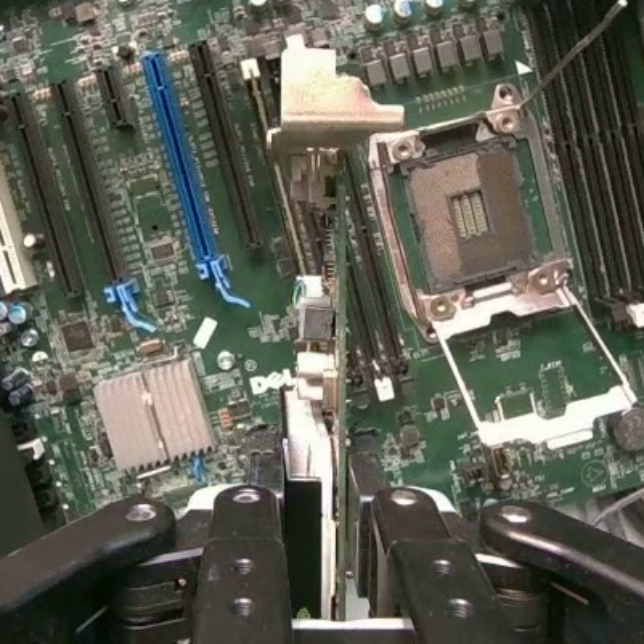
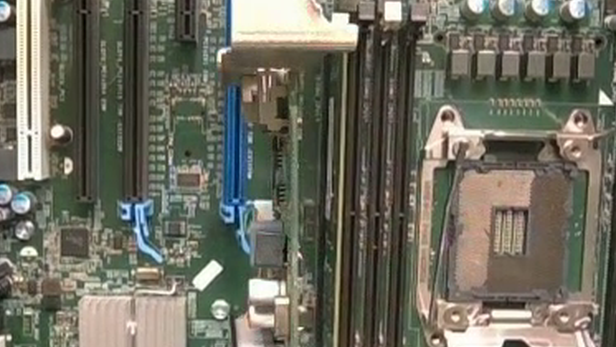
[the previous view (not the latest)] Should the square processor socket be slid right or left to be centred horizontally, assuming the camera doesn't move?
Left.
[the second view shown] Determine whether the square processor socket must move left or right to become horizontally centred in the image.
Left.
